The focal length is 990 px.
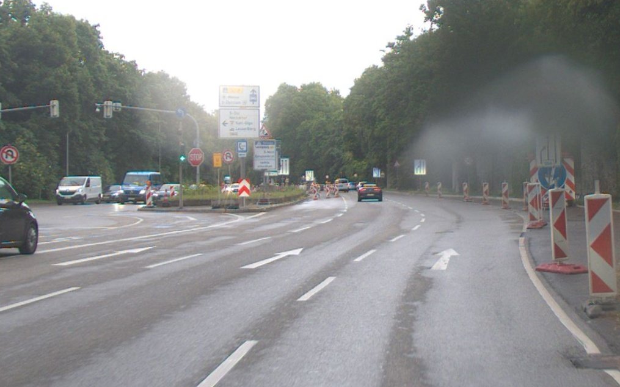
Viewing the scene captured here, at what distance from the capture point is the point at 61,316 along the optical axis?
10682 mm

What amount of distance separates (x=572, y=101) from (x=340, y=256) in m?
37.1

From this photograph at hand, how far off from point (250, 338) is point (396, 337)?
1.35m

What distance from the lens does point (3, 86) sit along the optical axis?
8064 centimetres

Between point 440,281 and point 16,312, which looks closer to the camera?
point 16,312

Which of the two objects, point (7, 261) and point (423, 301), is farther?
point (7, 261)

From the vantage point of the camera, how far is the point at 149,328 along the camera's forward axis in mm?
9764

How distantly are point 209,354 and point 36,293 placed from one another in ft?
16.3

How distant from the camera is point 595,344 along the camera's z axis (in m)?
8.49

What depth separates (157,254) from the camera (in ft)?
62.3

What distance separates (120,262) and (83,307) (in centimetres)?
582

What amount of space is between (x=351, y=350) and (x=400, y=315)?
79.3 inches

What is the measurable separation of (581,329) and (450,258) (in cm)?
827

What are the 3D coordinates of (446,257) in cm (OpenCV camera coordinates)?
(250, 112, 1794)

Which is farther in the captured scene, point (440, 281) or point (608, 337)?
point (440, 281)

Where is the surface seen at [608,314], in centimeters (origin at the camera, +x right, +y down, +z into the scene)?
(319, 125, 1033)

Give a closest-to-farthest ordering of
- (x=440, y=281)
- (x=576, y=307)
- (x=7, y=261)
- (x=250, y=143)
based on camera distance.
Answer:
1. (x=576, y=307)
2. (x=440, y=281)
3. (x=7, y=261)
4. (x=250, y=143)

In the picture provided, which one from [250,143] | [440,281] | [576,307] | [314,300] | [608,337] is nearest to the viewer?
[608,337]

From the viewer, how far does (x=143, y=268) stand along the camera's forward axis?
16.1 meters

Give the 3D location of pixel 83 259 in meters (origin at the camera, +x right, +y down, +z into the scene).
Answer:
(-3.90, 1.09, 17.76)

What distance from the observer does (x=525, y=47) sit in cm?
6489

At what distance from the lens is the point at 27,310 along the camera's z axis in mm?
11166

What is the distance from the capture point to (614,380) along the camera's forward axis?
23.2 ft
